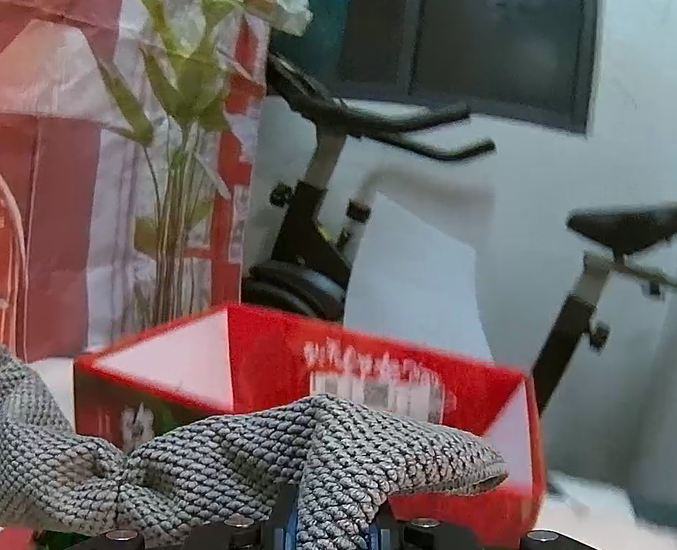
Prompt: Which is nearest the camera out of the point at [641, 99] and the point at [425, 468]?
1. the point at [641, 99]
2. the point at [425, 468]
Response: 2

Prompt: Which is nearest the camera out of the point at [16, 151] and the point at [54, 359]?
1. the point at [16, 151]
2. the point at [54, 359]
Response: 1

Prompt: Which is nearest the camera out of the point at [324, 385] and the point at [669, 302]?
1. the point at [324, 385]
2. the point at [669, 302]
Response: 1

